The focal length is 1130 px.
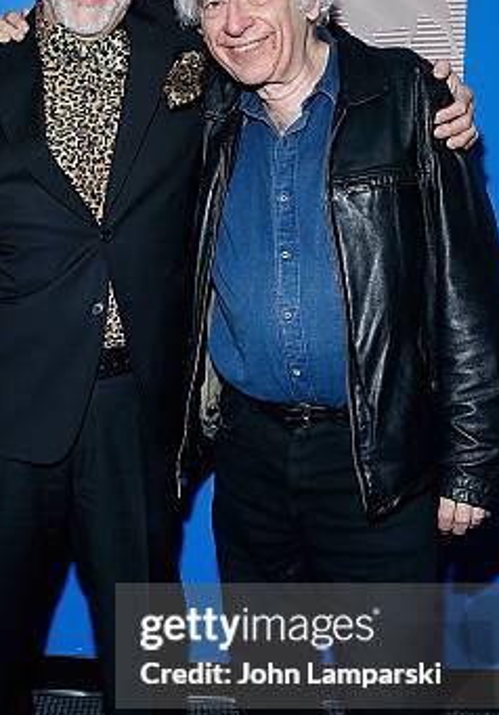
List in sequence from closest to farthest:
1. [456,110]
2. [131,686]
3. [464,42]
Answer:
[456,110] < [131,686] < [464,42]

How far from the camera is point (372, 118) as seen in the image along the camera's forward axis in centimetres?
185

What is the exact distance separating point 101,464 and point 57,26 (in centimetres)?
78

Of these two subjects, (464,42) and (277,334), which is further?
(464,42)

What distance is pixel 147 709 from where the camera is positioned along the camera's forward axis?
2203mm

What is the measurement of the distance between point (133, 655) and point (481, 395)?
89 cm

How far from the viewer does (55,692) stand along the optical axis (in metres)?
3.02

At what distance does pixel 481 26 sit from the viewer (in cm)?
268

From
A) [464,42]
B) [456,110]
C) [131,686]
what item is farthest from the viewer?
[464,42]

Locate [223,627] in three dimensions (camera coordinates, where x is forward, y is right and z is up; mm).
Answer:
(3048, -71, -740)

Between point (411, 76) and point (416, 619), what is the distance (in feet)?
3.00

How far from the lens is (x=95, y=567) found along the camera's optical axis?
2128 millimetres

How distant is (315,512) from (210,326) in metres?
0.38

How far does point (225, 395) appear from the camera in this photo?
2084 mm

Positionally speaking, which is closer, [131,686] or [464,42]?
[131,686]

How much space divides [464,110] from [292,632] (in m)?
1.24

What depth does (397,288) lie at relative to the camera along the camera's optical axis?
6.00 feet

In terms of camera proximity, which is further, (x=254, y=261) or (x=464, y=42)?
(x=464, y=42)

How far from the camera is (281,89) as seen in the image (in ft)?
6.19

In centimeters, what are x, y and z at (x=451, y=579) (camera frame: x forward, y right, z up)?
(298, 54, -59)

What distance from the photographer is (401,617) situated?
6.36ft

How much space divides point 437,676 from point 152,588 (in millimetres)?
564

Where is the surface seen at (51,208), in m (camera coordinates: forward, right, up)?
(1.94, -0.34, 0.25)
